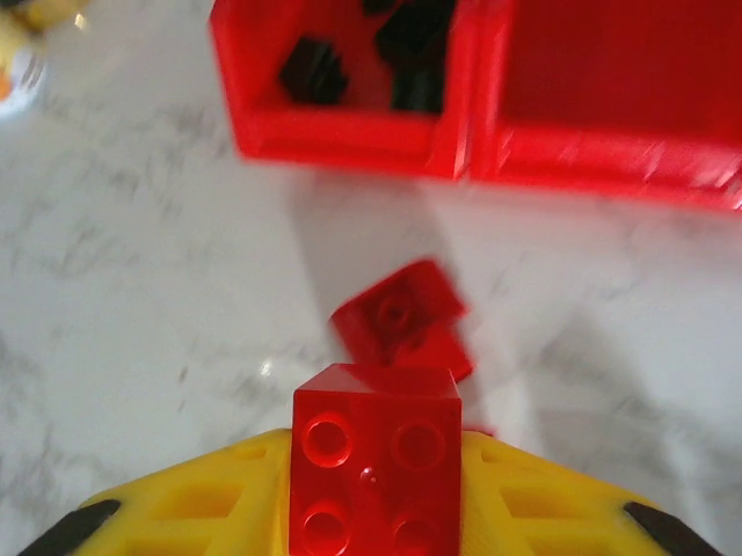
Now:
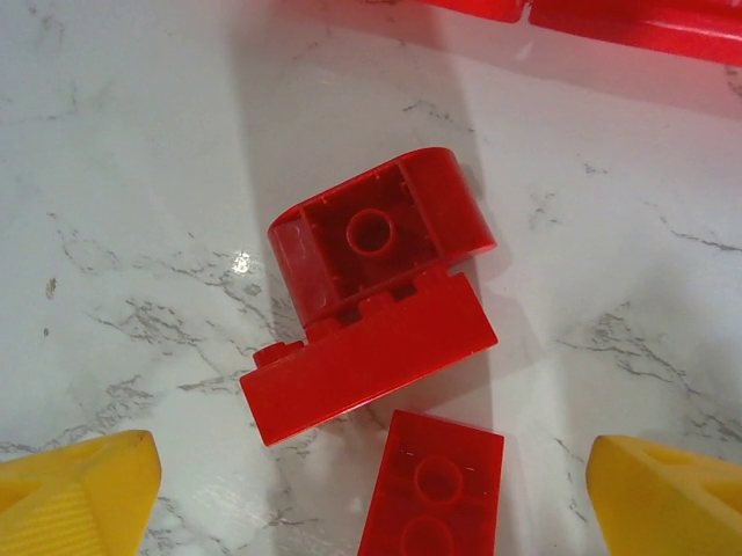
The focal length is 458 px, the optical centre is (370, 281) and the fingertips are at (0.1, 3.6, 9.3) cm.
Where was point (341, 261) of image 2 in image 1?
[377, 330]
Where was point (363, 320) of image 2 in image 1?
[395, 361]
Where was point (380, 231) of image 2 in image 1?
[399, 310]
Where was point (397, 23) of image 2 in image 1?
[391, 183]
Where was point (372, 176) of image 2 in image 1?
[390, 278]
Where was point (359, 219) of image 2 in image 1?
[386, 304]
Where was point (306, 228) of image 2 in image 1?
[355, 312]
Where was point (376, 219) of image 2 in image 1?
[395, 303]
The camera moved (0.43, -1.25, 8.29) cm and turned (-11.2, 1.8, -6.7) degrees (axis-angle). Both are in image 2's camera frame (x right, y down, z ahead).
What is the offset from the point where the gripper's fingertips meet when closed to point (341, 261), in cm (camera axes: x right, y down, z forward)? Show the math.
Match in image 1: (377, 330)
Lens distortion: small
Corrected for the turn = (377, 330) rotated by (11.2, -1.8, 6.7) degrees = (362, 240)
Parallax in x = 362 - 341 = 21 px
Pixels from centre = 362 - 370 = -8 px
Depth = (focal length · move right - pixels from centre · move ahead) / parallax = (458 · 0.43 - (-8) · 8.29) / 21 = (196.94 - (-66.32)) / 21 = 263.26 / 21 = 12.5 cm
Right of the camera = (x - centre x) · depth / focal length = (341 - 370) · 12.5 / 458 = -0.8 cm
Down from the camera = (y - centre y) · depth / focal length = (261 - 281) · 12.5 / 458 = -0.5 cm
Offset = (right, down, depth) - fingertips = (-0.8, -0.5, 12.5) - (0.1, 3.6, 9.3) = (-0.9, -4.1, 3.2) cm
Would closing now pinch that exact spot? no
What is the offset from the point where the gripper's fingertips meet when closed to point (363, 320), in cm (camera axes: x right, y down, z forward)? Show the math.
Match in image 1: (395, 361)
Lens distortion: small
Corrected for the turn = (395, 361) rotated by (11.2, -1.8, 6.7) degrees = (376, 272)
Parallax in y = 272 - 320 = -48 px
Pixels from centre = 272 - 281 = -9 px
Depth = (focal length · move down - pixels from centre · move ahead) / parallax = (458 · (-1.25) - (-9) · 8.29) / (-48) = (-572.5 - (-74.61)) / (-48) = -497.89 / (-48) = 10.4 cm
Right of the camera = (x - centre x) · depth / focal length = (363 - 370) · 10.4 / 458 = -0.2 cm
Down from the camera = (y - centre y) · depth / focal length = (320 - 281) · 10.4 / 458 = 0.9 cm
Offset = (right, down, depth) - fingertips = (-0.2, 0.9, 10.4) - (0.1, 3.6, 9.3) = (-0.3, -2.7, 1.1) cm
Would closing now pinch that exact spot? no
